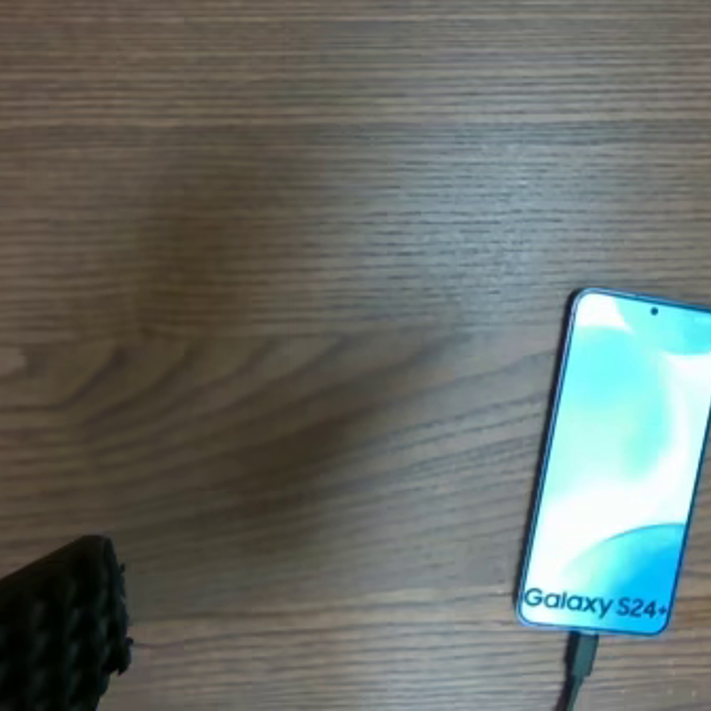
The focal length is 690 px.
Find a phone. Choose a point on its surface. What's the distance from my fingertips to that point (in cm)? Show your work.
Where the fingertips would meet: pixel (450, 575), depth ~ 9.5 cm
Phone: pixel (646, 343), depth ~ 31.0 cm
Forward = object depth - fingertip depth = 31.0 - 9.5 = 21.5 cm
Right of the fingertips ~ 8.6 cm
Down from the fingertips ~ -2.8 cm
Total distance = sqrt(forward**2 + right**2 + down**2) = sqrt(21.5**2 + 8.6**2 + (-2.8)**2) = 23.3 cm
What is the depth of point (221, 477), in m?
0.300
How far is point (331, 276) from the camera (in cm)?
29.7
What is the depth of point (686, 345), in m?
0.312
